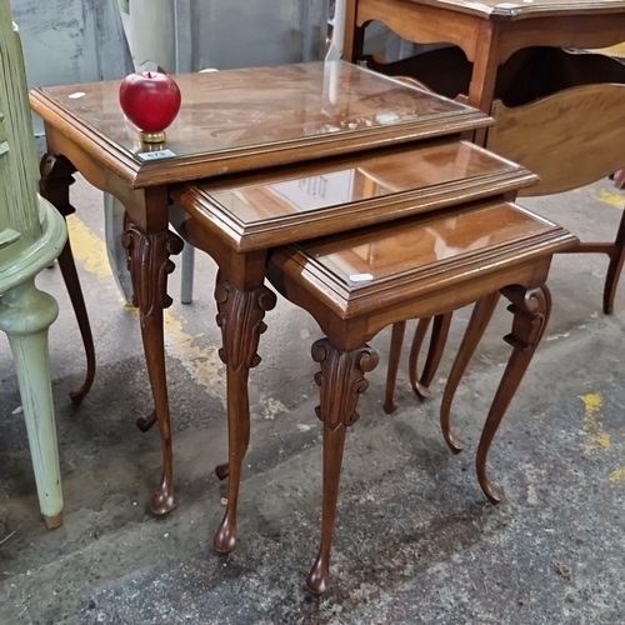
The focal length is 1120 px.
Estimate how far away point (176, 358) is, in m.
2.220
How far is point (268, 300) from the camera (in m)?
1.553
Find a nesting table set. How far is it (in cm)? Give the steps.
Pixel: (313, 234)
Edges: (46, 136), (545, 316)
Size in pixels = sqrt((545 - 46)**2 + (316 - 136)**2) = 530 px
Physical size ~ 75.4 cm
Distance from the camera = focal length * physical size / size in pixels = 1120 * 75.4 / 530 = 159.3 cm
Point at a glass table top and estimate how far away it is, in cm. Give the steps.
Pixel: (259, 106)
Edges: (41, 114), (484, 118)
Size in pixels = sqrt((484 - 41)**2 + (118 - 114)**2) = 443 px
Physical size ~ 69.7 cm
Distance from the camera = focal length * physical size / size in pixels = 1120 * 69.7 / 443 = 176.2 cm
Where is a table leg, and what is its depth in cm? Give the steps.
Pixel: (153, 334)
Edges: (148, 234), (168, 511)
Size in pixels = sqrt((168 - 148)**2 + (511 - 234)**2) = 278 px
Physical size ~ 40.7 cm
Distance from the camera = focal length * physical size / size in pixels = 1120 * 40.7 / 278 = 164.0 cm
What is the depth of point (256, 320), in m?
1.558
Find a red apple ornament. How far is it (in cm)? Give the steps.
Pixel: (150, 103)
Edges: (143, 73), (159, 143)
Size in pixels = sqrt((159 - 143)**2 + (143 - 73)**2) = 72 px
Physical size ~ 9.8 cm
Distance from the camera = focal length * physical size / size in pixels = 1120 * 9.8 / 72 = 152.4 cm
